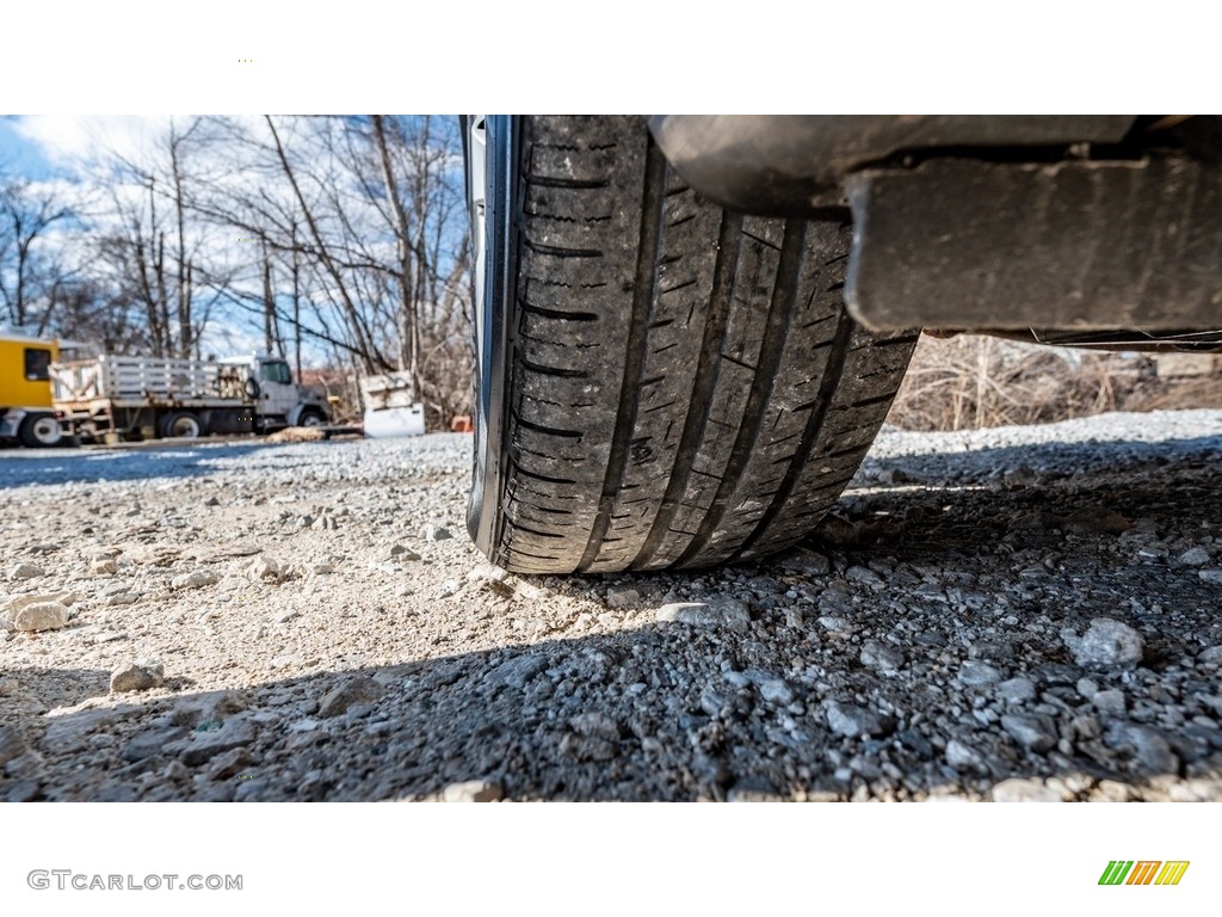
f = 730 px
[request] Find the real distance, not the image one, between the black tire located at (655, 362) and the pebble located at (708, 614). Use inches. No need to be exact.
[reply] About 6 inches
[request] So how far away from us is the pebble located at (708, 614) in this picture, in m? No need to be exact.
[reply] About 0.46 meters
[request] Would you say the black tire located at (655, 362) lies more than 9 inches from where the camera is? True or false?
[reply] True
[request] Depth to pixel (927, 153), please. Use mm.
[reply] About 250 millimeters
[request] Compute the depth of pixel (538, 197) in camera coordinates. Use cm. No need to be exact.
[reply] About 35 centimeters
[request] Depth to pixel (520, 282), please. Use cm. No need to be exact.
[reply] About 38 centimeters
